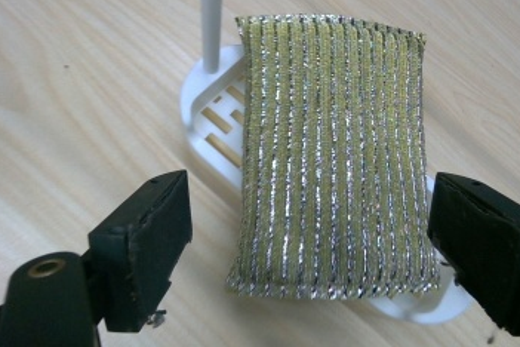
Q1. Relative to the yellow-green sponge seen at (334, 159), where is the white slotted tray seen at (215, 117) along the camera's left/right, up/down and forward/back axes?
a: left by 0.057 m, up by 0.022 m, forward by 0.022 m
b: right by 0.057 m, up by 0.022 m, forward by 0.022 m
c: right by 0.057 m, down by 0.022 m, forward by 0.022 m
d: left by 0.057 m, down by 0.022 m, forward by 0.022 m
A1. a

Q2. Is the yellow-green sponge wider than what fits between fingers that open to 0.12 m?
a: No
b: Yes
A2. a

